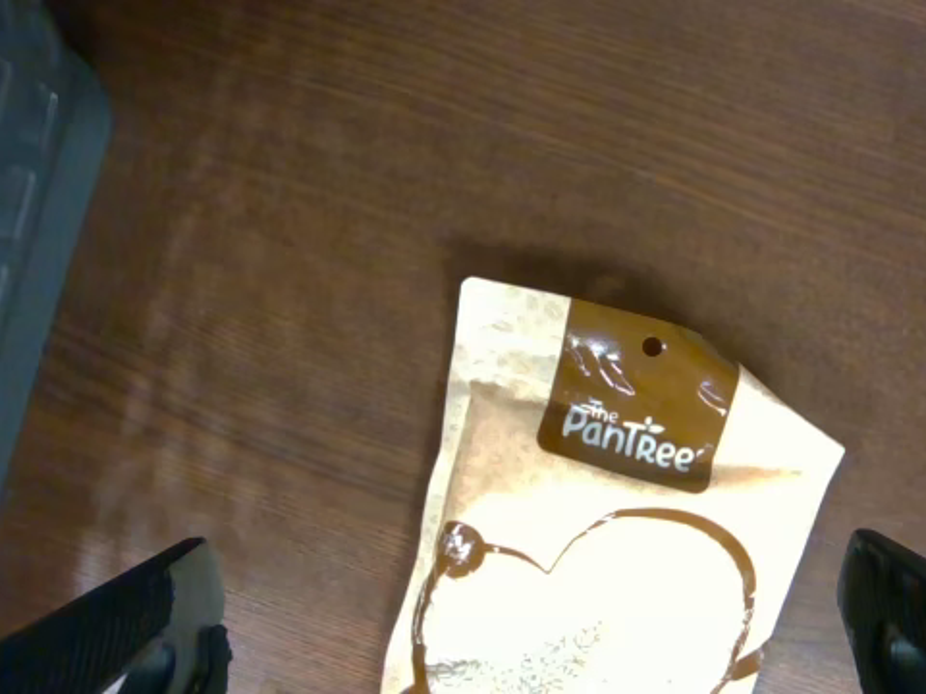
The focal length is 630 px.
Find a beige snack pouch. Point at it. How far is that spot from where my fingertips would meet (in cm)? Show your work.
Where the fingertips would meet: at (528, 569), depth ≈ 9.5 cm
Beige snack pouch: at (633, 473), depth ≈ 24.8 cm
Forward = object depth - fingertip depth = 24.8 - 9.5 = 15.3 cm
Right of the fingertips ≈ 4.0 cm
Down from the fingertips ≈ 1.6 cm
Distance = √(forward² + right² + down²) = √(15.3² + 4.0² + 1.6²) = 15.9 cm
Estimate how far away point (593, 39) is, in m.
0.28
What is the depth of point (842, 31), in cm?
27.7
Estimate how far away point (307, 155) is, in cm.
28.0
